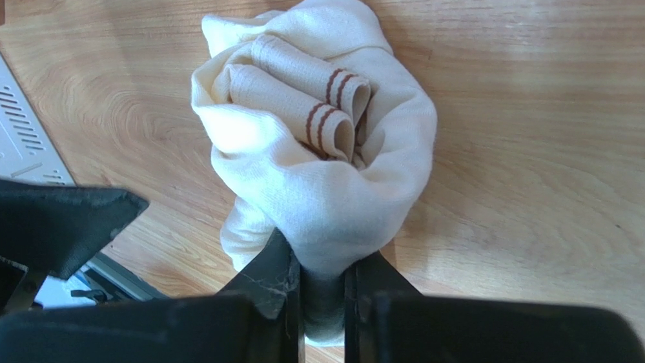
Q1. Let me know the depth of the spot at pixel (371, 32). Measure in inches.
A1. It's 4.6 in away.

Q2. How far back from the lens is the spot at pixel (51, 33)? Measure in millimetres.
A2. Its depth is about 277 mm.

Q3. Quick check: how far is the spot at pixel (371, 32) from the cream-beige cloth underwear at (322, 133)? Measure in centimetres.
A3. Just about 3.4 cm.

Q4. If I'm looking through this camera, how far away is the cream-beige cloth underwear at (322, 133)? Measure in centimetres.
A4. About 10.8 cm.

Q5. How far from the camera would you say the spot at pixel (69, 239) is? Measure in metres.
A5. Approximately 0.183 m.

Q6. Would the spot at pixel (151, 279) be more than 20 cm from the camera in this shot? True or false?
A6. true

